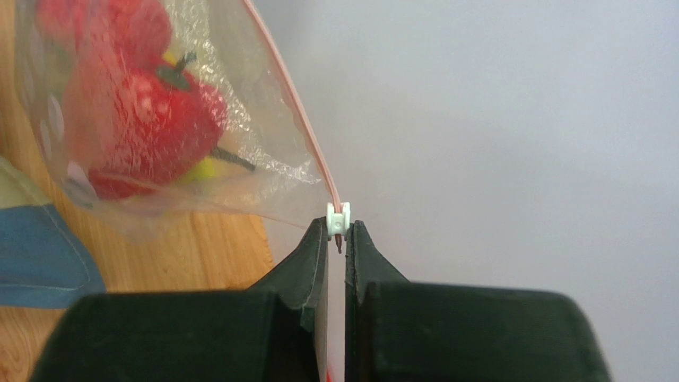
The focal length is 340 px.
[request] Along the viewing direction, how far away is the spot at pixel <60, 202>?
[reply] The camera is separated from the spot at pixel <60, 202> by 39.2 cm.
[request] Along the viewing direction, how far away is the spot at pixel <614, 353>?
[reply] The camera is separated from the spot at pixel <614, 353> by 29.7 cm.
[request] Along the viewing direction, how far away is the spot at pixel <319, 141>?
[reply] The camera is separated from the spot at pixel <319, 141> by 48.5 cm.
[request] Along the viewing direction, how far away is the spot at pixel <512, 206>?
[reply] The camera is separated from the spot at pixel <512, 206> by 33.5 cm.
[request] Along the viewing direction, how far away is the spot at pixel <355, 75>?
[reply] The camera is separated from the spot at pixel <355, 75> by 43.6 cm.
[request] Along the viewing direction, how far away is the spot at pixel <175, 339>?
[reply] The camera is separated from the spot at pixel <175, 339> by 3.2 cm.
